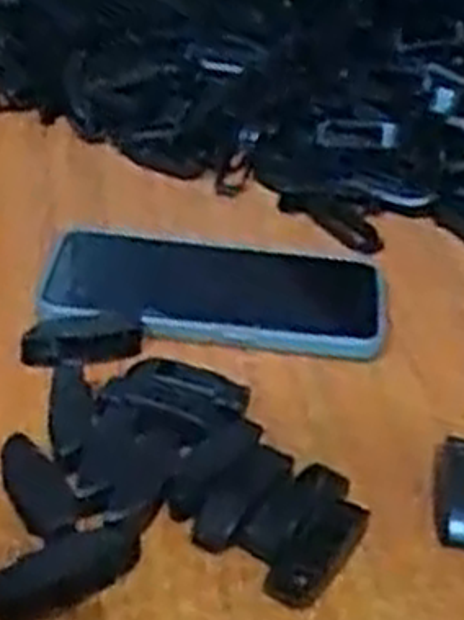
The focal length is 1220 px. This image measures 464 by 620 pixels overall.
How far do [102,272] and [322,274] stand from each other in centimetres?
11.2

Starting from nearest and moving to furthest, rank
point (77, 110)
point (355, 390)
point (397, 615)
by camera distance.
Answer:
point (397, 615) < point (355, 390) < point (77, 110)

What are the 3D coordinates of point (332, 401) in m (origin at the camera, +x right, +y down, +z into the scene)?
(0.045, 0.041, 0.550)

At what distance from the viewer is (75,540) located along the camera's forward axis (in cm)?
45.0

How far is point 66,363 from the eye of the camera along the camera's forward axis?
538 millimetres

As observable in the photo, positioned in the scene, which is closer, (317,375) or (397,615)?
(397,615)

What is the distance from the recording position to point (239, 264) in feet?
2.029

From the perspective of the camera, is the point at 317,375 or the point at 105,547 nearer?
the point at 105,547

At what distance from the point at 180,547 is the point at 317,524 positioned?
0.053 meters

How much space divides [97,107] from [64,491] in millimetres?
321

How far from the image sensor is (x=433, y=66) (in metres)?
0.720

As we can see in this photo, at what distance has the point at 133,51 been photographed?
758mm

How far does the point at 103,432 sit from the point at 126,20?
36.3 cm

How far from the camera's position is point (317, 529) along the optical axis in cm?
45.7

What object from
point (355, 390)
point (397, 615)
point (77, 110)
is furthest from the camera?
point (77, 110)

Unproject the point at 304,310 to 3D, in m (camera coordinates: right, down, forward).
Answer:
(0.035, 0.000, 0.586)

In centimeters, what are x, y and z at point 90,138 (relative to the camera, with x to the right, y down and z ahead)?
(-8.5, -10.3, 73.2)

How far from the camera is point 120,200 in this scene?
66.9 centimetres

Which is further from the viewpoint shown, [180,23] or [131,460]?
[180,23]

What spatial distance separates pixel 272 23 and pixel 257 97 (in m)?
0.073

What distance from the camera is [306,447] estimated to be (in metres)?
0.517

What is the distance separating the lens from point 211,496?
1.539ft

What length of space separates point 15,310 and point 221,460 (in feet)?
0.478
